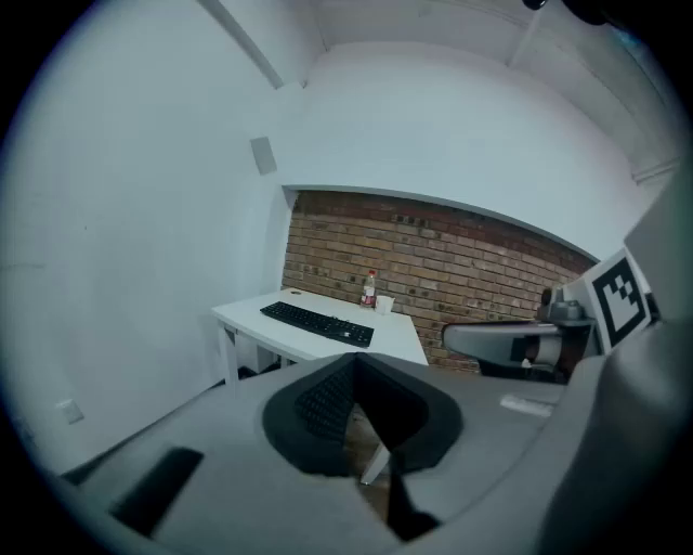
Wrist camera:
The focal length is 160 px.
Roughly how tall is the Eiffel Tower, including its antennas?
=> About 330 metres
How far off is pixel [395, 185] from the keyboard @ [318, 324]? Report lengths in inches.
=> 29.6 inches
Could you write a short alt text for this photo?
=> Fisheye view from a gripper-mounted camera of a white table in the corner of a white-walled room.
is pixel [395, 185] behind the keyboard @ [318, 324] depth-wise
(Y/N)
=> Y
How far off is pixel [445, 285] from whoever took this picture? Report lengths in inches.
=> 34.4 inches
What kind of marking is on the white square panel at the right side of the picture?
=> It has a black-and-white square marker pattern, with white blocks inside a thick black border.
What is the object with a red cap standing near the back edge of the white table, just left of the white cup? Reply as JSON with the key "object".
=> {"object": "bottle"}
